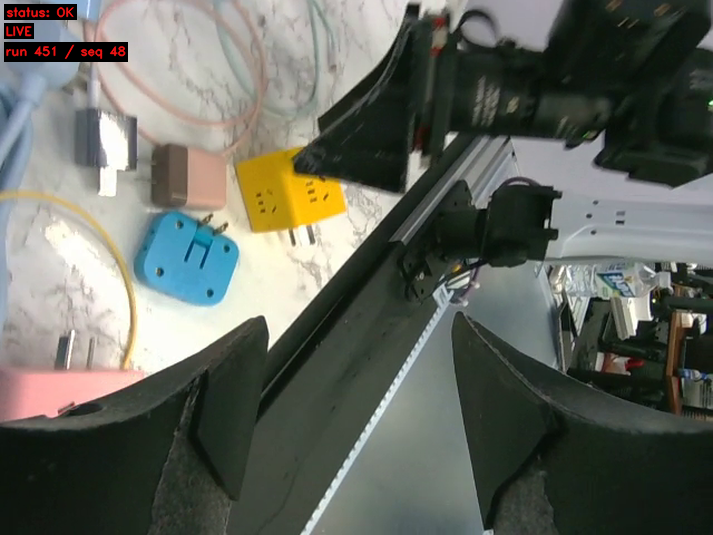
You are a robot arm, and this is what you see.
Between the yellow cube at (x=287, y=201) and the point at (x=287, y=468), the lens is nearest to the yellow cube at (x=287, y=201).
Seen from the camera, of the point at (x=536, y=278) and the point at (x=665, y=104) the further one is the point at (x=536, y=278).
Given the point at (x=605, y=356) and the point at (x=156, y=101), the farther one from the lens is the point at (x=605, y=356).
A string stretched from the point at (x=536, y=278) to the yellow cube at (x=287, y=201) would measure 65 centimeters.
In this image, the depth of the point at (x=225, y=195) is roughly 32 centimeters.
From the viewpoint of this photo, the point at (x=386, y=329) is 49 centimeters away.
